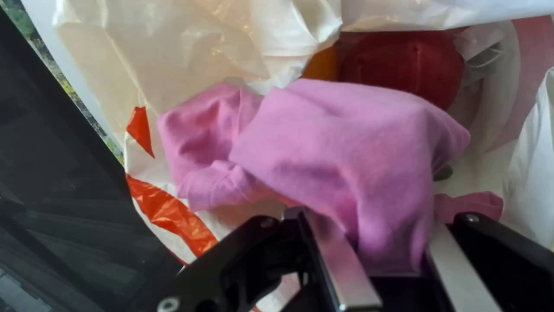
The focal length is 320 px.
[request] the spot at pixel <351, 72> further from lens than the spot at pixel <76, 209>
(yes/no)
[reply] no
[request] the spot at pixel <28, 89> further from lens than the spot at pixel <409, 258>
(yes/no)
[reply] yes
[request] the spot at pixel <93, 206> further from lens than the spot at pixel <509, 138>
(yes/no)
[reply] yes
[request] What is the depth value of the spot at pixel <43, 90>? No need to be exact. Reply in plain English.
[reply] Depth: 96 cm.
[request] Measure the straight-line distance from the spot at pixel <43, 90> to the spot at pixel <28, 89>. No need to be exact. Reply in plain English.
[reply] roughly 4 cm
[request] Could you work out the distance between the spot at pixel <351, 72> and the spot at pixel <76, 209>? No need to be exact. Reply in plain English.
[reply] Around 113 cm, point to point.
